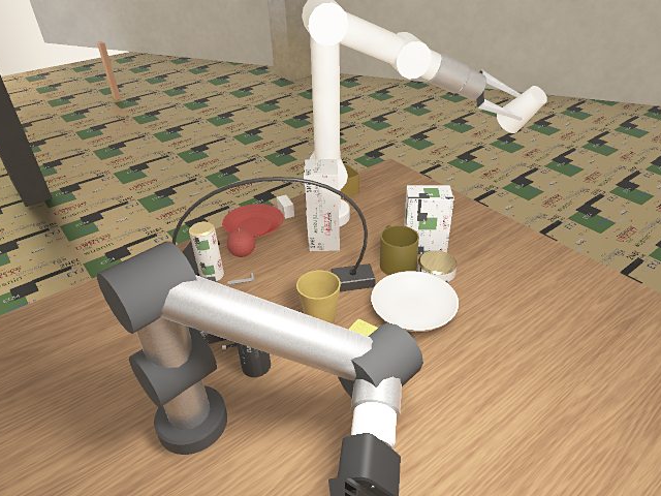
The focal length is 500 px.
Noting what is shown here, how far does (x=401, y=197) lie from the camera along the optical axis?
1.39 m

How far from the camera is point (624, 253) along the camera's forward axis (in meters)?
2.13

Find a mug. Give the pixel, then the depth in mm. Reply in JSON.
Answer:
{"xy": [399, 255], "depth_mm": 1077}

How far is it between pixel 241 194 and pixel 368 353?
2.08m

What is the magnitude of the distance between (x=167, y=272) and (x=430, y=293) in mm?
600

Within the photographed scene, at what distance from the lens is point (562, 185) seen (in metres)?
2.61

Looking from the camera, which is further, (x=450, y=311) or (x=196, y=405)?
(x=450, y=311)

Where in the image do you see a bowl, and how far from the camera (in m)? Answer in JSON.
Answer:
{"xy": [414, 301], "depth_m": 1.044}

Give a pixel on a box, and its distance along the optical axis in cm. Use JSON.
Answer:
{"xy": [322, 205], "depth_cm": 112.4}

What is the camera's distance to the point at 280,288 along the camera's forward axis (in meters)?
1.10

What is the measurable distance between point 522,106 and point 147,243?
1743 millimetres

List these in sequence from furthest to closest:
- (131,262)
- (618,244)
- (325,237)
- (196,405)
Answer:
(618,244), (325,237), (196,405), (131,262)

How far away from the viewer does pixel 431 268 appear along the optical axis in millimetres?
1081

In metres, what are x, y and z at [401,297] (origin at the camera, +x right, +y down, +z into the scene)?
(0.151, 0.104, 1.055)

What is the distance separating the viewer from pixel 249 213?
1331 millimetres

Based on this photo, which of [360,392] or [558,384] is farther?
[558,384]

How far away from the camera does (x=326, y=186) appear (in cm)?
91.2

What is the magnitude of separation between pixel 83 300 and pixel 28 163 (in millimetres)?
1806

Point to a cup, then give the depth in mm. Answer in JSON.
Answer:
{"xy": [523, 109], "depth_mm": 1206}

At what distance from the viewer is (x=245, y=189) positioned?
2.68 meters

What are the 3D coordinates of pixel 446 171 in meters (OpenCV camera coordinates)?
(0.652, -0.431, 2.781)
